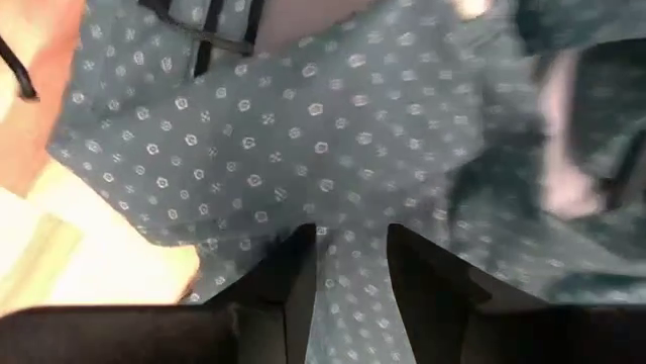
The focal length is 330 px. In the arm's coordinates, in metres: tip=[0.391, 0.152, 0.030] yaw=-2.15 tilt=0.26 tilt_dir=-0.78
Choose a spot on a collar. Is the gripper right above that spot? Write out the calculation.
Collar: pixel (348, 216)
Going straight down, the gripper lands at: (350, 232)
Gap right in the picture ≈ -0.001 m
Gap up in the picture ≈ 0.005 m
Picture right, in the arm's axes = (cos(yaw), sin(yaw)) = (cos(-2.15), sin(-2.15)) = (-0.547, -0.837)
Picture up, in the arm's axes = (-sin(yaw), cos(yaw)) = (0.837, -0.547)
Move = gap right * picture right + gap up * picture up = -0.001 * (-0.547, -0.837) + 0.005 * (0.837, -0.547) = (0.005, -0.002) m
Goal = tip + move = (0.391, 0.152) + (0.005, -0.002) = (0.396, 0.150) m
Distance to move = sqrt(0.005^2 + (-0.002)^2) = 0.005 m
Lined up (within 0.02 m)? 0.005 < 0.02, so yes
